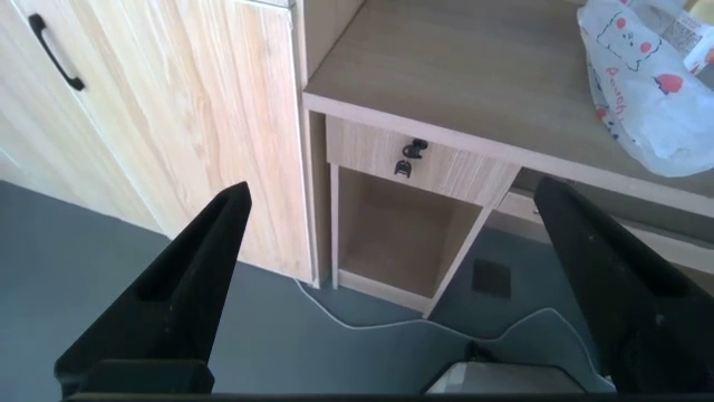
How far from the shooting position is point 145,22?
50.1cm

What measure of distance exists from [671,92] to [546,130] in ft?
0.433

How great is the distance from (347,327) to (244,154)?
1.970 ft

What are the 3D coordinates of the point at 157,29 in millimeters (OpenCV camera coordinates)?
(-274, -247, 502)

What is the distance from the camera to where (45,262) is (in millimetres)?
1118

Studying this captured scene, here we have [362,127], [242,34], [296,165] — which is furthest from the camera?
[296,165]

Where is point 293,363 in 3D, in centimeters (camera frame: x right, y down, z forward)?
(-16.6, 41.1, 97.3)

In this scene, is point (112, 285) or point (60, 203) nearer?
point (112, 285)

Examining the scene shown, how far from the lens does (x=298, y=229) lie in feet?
2.639

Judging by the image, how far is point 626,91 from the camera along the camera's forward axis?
1.494ft

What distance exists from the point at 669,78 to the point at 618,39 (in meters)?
0.079

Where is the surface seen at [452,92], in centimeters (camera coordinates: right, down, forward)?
(13.9, -16.9, 53.1)

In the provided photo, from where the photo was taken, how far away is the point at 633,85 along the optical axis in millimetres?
444

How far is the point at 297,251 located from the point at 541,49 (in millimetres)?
650

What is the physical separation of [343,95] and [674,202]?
1.474ft

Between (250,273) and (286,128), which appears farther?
(250,273)

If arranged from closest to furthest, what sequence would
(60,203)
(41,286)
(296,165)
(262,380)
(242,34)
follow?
(242,34) < (296,165) < (262,380) < (41,286) < (60,203)

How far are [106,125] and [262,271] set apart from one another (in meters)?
0.579

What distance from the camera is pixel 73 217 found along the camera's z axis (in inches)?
47.93

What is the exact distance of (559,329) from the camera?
1051mm

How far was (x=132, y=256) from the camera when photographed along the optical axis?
1143 mm

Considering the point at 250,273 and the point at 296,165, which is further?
the point at 250,273

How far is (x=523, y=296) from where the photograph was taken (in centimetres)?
110.5
